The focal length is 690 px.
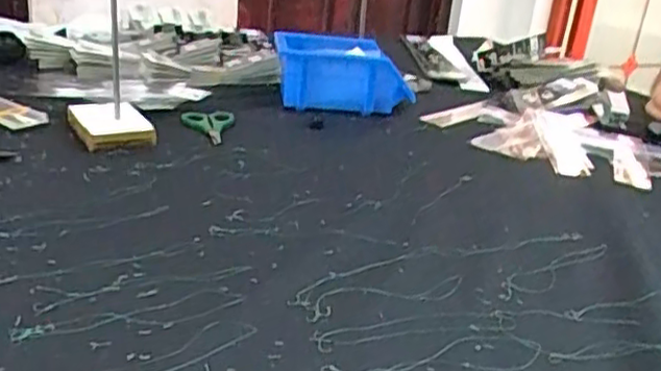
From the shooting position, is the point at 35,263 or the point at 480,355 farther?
the point at 35,263

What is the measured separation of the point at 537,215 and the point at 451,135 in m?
0.257

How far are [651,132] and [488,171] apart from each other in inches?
13.28

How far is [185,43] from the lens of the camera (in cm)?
104.4

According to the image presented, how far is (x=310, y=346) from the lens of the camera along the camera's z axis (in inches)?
17.46

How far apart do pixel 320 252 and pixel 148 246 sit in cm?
13.4

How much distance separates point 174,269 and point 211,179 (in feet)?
0.517

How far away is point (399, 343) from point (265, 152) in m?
0.359

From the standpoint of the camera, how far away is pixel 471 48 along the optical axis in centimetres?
128.3

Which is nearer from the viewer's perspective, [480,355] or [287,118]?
[480,355]

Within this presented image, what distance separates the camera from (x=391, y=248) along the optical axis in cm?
57.8

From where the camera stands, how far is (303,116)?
2.883 feet

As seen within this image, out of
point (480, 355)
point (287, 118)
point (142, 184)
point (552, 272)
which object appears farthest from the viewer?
point (287, 118)

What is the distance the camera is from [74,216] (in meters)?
0.567

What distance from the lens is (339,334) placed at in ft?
1.505

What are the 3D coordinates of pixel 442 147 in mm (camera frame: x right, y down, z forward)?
(135, -46, 839)

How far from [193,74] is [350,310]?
52.3 cm

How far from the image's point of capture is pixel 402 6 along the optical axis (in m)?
2.437

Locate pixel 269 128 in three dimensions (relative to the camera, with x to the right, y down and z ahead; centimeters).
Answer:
(-7.3, -6.8, 82.8)

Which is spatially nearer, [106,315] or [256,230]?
[106,315]

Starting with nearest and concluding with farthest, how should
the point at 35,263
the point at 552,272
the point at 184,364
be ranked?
the point at 184,364 → the point at 35,263 → the point at 552,272

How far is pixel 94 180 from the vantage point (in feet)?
2.144

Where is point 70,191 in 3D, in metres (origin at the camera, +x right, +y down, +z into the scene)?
(-0.231, 0.005, 0.617)
